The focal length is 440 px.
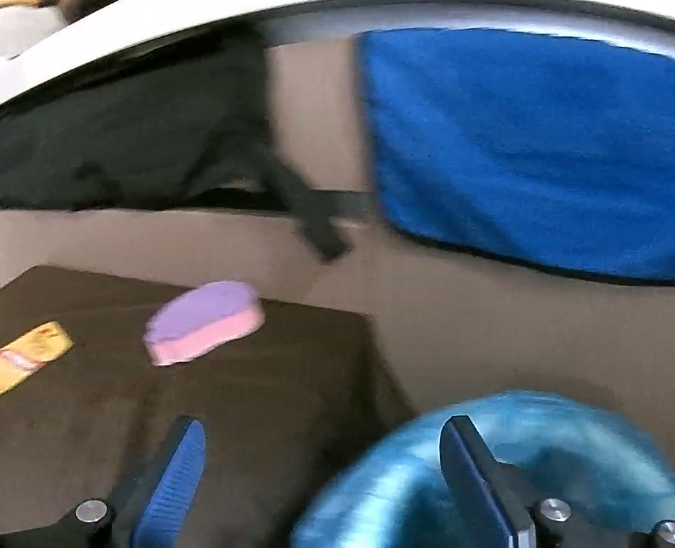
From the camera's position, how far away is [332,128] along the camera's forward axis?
0.340 meters

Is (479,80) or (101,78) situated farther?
(101,78)

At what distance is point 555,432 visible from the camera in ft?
0.862

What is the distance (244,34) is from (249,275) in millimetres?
239

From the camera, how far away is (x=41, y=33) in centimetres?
80.0

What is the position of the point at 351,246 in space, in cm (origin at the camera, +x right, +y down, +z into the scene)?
(1.2, -2.4, 38.5)

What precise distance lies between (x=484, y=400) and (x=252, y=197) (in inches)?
11.05

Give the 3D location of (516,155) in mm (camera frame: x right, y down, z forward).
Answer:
(125, -84, 281)

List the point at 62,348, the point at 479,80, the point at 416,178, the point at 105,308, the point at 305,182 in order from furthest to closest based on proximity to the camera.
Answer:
the point at 105,308
the point at 62,348
the point at 305,182
the point at 416,178
the point at 479,80

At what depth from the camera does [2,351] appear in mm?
402

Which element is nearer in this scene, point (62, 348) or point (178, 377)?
point (178, 377)

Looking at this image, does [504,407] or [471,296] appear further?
[471,296]

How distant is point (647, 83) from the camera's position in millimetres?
217

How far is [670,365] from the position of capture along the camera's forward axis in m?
0.302

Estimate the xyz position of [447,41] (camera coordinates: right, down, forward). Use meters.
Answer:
(0.076, -0.161, 0.266)

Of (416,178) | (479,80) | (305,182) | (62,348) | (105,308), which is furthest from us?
(105,308)

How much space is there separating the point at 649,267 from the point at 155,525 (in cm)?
33.9

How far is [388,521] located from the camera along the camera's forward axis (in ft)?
0.755

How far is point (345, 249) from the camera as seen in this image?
1.169 feet

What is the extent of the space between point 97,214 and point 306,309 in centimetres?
31.6

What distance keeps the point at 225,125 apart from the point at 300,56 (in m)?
0.093

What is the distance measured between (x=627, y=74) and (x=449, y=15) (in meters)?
0.130

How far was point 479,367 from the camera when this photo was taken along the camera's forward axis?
1.269 feet
